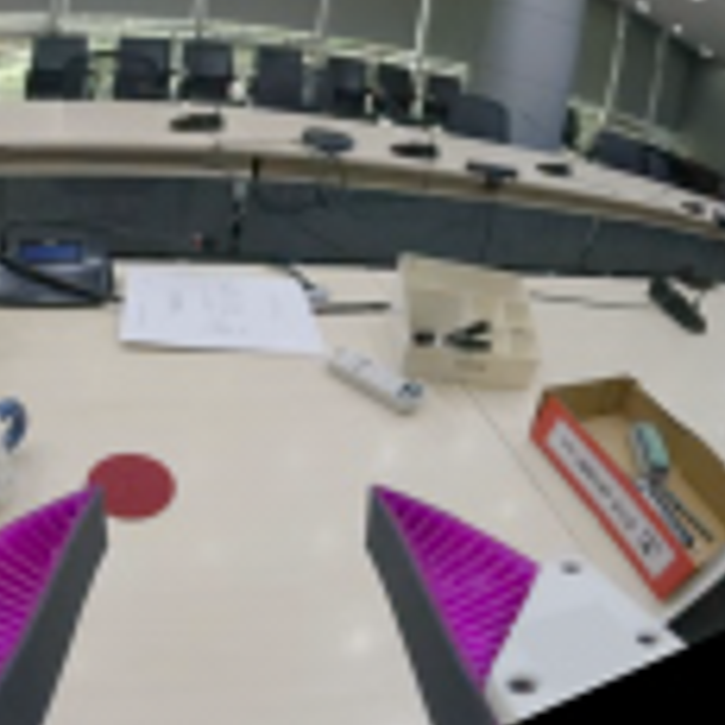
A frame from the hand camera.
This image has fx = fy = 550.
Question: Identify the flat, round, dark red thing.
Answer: A red disc, like a coaster

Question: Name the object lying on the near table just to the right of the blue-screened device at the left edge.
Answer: White sheets of paper

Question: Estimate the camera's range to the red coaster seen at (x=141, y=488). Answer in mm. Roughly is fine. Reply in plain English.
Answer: Somewhere near 513 millimetres.

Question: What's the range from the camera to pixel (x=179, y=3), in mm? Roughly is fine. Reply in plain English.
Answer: Roughly 4209 millimetres from the viewpoint.

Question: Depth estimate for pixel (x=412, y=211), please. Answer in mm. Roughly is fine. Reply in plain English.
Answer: It's roughly 2399 millimetres from the lens.

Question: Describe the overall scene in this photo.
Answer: A gripper with magenta ribbed fingers reaches over a light-coloured table in what looks like a meeting room. Various items sit on the table, including papers, a red disc and two open boxes. Behind it is another long table with dark devices on it and a row of dark chairs.

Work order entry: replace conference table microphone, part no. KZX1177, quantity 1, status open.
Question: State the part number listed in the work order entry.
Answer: KZX1177

